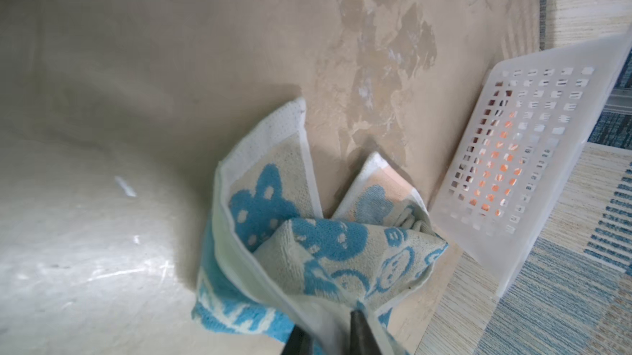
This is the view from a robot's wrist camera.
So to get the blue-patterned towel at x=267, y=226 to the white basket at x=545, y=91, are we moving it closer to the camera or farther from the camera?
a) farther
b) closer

a

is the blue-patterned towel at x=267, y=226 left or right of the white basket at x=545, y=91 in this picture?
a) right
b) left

b

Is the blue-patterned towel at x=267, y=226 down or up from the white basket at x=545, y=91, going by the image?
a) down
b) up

a

